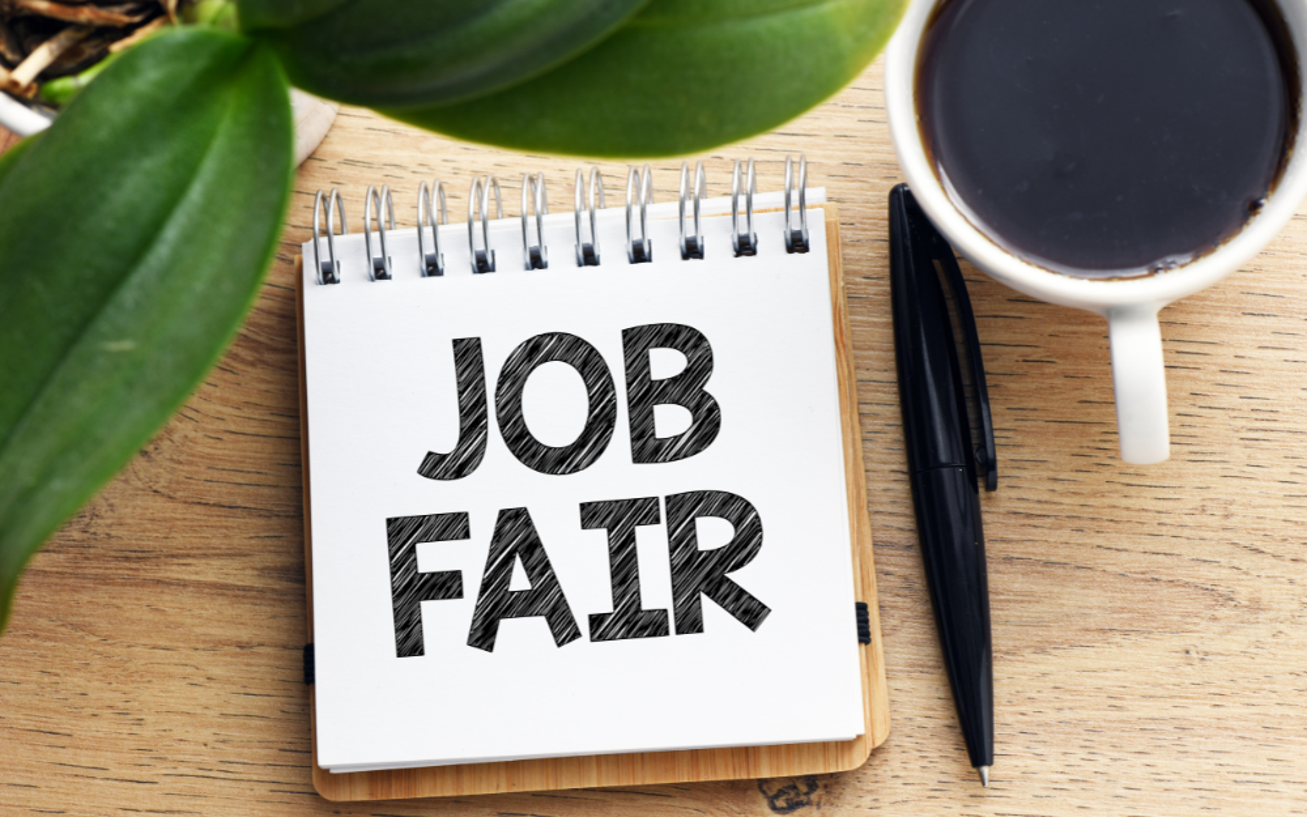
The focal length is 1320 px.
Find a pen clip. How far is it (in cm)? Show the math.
Pixel: (967, 333)
Edge pixels: (910, 192), (996, 488)
Size in pixels = sqrt((996 - 910)**2 + (488 - 192)**2) = 308 px
Physical size ~ 7.2 cm
Distance from the camera = focal length * physical size / size in pixels = 1320 * 7.2 / 308 = 30.9 cm
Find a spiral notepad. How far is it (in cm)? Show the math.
Pixel: (578, 476)
Edge pixels: (546, 784), (594, 173)
Size in pixels = sqrt((594 - 546)**2 + (784 - 173)**2) = 613 px
Physical size ~ 14.2 cm
Distance from the camera = focal length * physical size / size in pixels = 1320 * 14.2 / 613 = 30.6 cm
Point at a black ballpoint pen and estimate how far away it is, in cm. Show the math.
Pixel: (943, 456)
Edge pixels: (906, 184), (984, 781)
Size in pixels = sqrt((984 - 906)**2 + (781 - 184)**2) = 602 px
Physical size ~ 13.8 cm
Distance from the camera = focal length * physical size / size in pixels = 1320 * 13.8 / 602 = 30.3 cm
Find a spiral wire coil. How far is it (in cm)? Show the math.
Pixel: (579, 212)
Edge pixels: (316, 235), (807, 204)
Size in pixels = sqrt((807 - 316)**2 + (235 - 204)**2) = 492 px
Physical size ~ 11.5 cm
Distance from the camera = focal length * physical size / size in pixels = 1320 * 11.5 / 492 = 30.9 cm
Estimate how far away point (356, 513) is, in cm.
30.7
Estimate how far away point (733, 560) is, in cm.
30.3
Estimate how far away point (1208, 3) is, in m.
0.275
